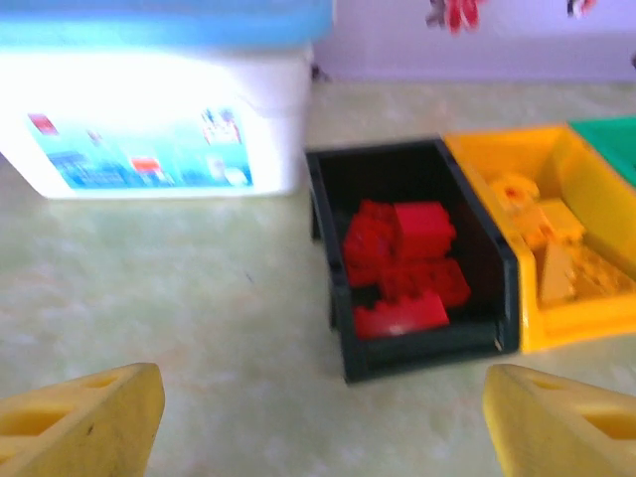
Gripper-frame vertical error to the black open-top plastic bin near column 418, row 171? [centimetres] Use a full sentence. In the gripper frame, the vertical correction needed to align with the black open-top plastic bin near column 418, row 171 is 4.1 cm down.
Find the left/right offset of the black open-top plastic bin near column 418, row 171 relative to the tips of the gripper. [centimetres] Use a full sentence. Seen from the wrist camera, the black open-top plastic bin near column 418, row 171 is offset from the fingertips by 8.1 cm to the right.
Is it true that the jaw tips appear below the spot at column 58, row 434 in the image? No.
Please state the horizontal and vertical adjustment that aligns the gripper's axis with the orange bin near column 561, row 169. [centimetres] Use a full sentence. In the end effector's frame, pointing the fingers straight at the orange bin near column 561, row 169 calls for a shift of 21.5 cm to the right and 4.4 cm down.
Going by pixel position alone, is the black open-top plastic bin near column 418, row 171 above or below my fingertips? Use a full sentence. In the photo, the black open-top plastic bin near column 418, row 171 is above the fingertips.
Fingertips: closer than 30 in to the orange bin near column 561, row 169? Yes
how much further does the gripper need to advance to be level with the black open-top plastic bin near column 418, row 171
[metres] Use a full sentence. The remaining forward travel before the fingers are even with the black open-top plastic bin near column 418, row 171 is 0.255 m.
